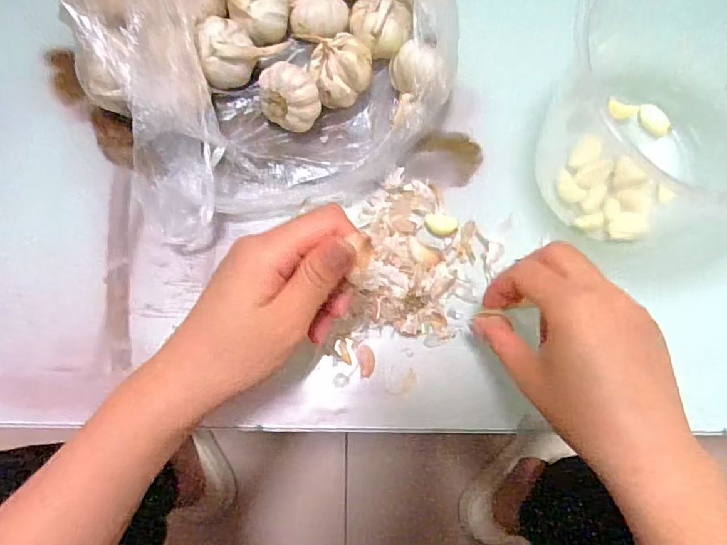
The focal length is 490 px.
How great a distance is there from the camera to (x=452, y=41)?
0.33 metres

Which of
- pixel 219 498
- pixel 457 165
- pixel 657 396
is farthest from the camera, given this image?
pixel 219 498

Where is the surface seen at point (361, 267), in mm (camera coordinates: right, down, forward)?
(-1, -2, 229)

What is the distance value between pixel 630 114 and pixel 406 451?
0.57 m

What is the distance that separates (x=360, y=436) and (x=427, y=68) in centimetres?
58.7

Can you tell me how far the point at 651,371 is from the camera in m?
0.23

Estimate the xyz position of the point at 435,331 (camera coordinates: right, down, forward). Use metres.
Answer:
(0.049, 0.040, 0.329)

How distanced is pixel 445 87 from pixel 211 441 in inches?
23.85

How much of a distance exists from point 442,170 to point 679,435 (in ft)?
0.72

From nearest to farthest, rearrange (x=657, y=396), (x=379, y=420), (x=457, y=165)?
(x=657, y=396), (x=379, y=420), (x=457, y=165)

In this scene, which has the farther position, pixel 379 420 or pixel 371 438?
pixel 371 438

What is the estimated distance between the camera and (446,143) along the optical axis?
0.36 meters

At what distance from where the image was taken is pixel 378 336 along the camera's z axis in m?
0.33

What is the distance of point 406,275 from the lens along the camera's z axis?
318 mm

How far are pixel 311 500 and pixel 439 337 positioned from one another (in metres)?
0.53

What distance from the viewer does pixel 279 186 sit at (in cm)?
35.0

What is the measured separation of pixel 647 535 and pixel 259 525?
2.082 feet

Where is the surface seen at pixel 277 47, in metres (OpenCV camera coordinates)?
(-0.063, -0.167, 0.359)

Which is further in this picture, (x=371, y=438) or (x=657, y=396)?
(x=371, y=438)

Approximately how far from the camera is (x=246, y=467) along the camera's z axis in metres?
0.73

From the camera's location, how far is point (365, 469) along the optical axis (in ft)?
2.47

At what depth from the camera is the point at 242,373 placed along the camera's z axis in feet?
0.75

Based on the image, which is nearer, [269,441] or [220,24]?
[220,24]
